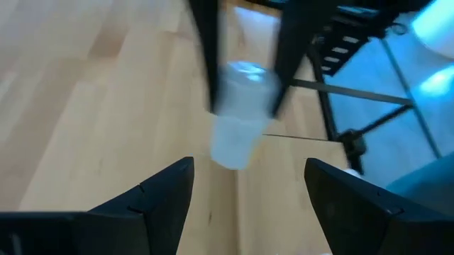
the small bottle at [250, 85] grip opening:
33mm
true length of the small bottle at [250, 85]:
68mm
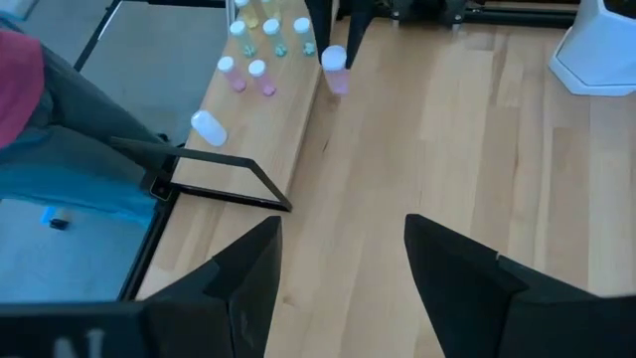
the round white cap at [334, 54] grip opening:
26mm
